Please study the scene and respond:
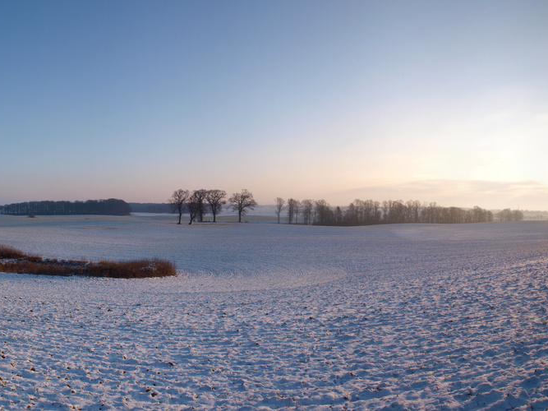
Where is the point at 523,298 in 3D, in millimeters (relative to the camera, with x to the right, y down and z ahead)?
(3762, 1504, 12239)

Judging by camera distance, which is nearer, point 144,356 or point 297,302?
point 144,356

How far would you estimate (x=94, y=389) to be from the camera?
28.8 ft

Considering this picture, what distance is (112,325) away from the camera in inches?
491

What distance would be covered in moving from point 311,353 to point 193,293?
7.37m

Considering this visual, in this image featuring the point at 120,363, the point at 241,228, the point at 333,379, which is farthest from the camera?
the point at 241,228

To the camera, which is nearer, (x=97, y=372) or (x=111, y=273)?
(x=97, y=372)

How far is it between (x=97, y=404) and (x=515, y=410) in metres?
3.64

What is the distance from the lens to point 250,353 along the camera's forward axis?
385 inches

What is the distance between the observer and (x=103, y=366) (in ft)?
32.0

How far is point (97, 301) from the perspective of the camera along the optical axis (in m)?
15.6

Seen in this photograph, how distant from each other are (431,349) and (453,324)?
1617 mm

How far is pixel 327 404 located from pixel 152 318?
19.4 feet

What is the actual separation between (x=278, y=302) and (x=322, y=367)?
18.1 ft

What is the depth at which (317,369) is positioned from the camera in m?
8.72

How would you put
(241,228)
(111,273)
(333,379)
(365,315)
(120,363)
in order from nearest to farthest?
(333,379)
(120,363)
(365,315)
(111,273)
(241,228)

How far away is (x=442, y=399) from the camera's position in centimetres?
713

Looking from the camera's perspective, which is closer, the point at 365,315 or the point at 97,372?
the point at 97,372

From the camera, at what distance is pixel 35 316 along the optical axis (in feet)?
44.7

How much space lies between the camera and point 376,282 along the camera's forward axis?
16849 millimetres

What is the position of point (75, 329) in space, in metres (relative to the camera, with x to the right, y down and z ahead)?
(-2.13, 1.58, 12.23)

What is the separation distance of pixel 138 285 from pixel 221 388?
35.8 ft

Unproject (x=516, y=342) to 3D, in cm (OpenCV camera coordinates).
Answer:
(266, 160, 893)
